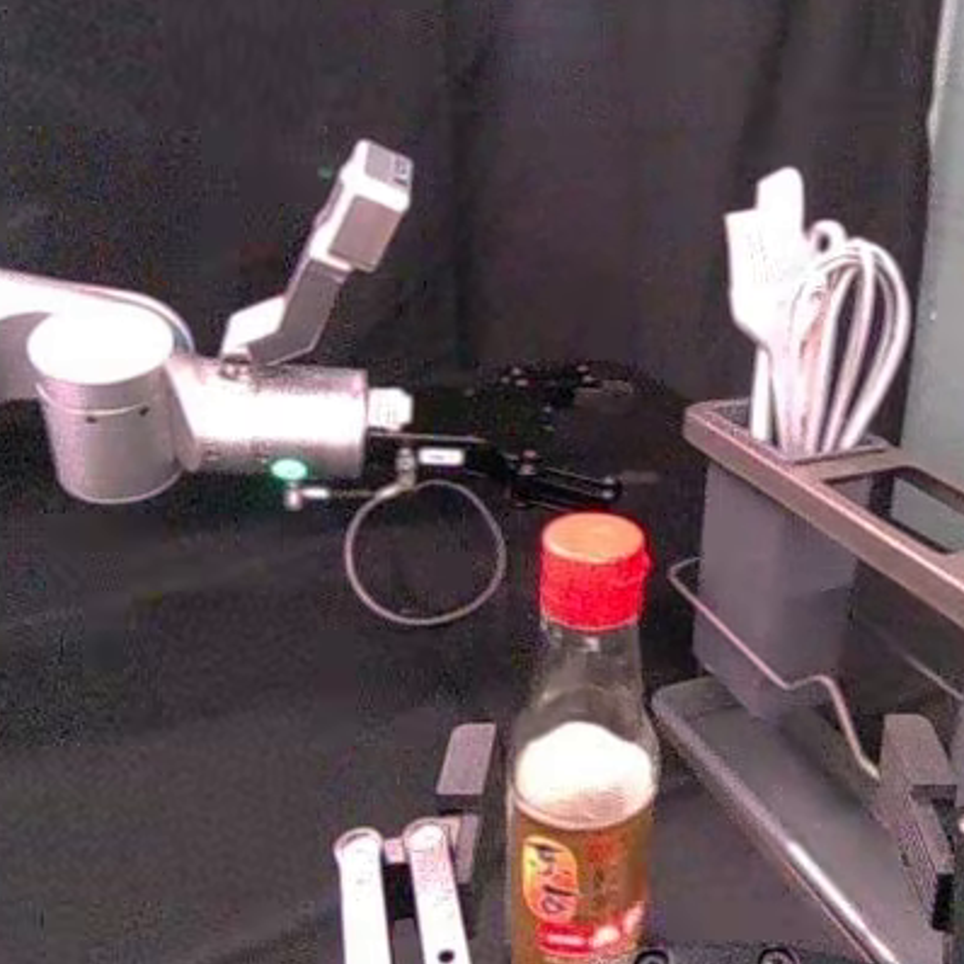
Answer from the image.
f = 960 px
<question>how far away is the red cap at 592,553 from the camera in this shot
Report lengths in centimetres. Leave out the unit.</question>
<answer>26.3</answer>
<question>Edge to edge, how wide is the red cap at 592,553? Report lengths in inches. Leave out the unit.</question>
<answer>1.1</answer>
